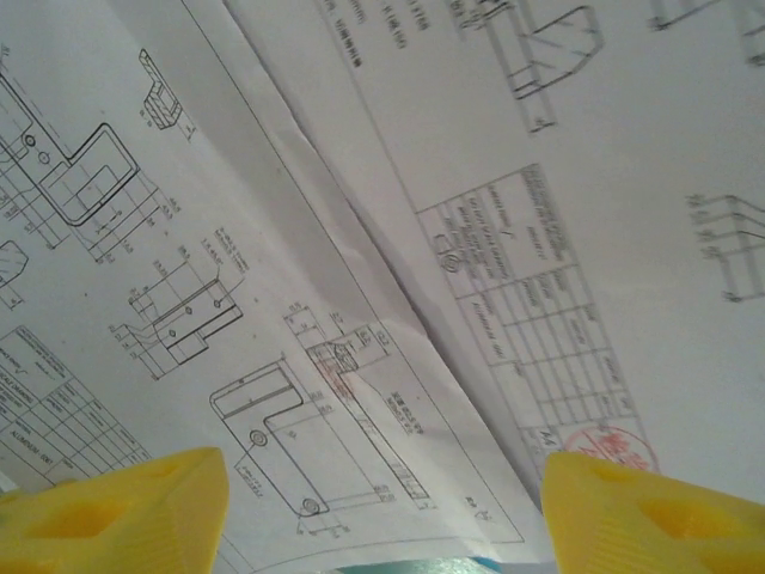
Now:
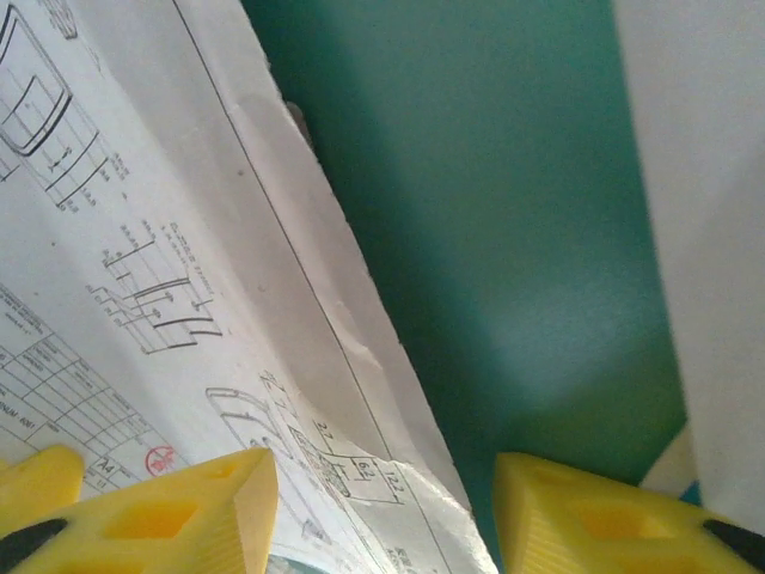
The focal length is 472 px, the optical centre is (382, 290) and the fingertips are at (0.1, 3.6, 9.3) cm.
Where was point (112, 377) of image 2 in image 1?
[121, 412]
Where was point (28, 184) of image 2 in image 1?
[73, 248]
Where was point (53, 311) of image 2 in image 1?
[75, 356]
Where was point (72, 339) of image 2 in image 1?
[89, 380]
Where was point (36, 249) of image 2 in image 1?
[69, 301]
